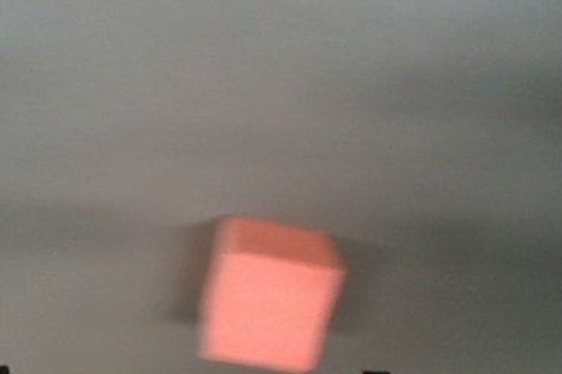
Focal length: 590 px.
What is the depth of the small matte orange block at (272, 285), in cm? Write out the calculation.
Physical size ≈ 8.1 cm
Opposite edges: (257, 365), (284, 225)
Size in the image = √((284 − 257)² + (365 − 225)²) = 143 px
Depth = focal length × physical size / size in the image = 590 × 8.1 / 143 = 33.4 cm
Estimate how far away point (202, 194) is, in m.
0.357
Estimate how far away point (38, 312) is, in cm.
37.5
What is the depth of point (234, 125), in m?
0.346
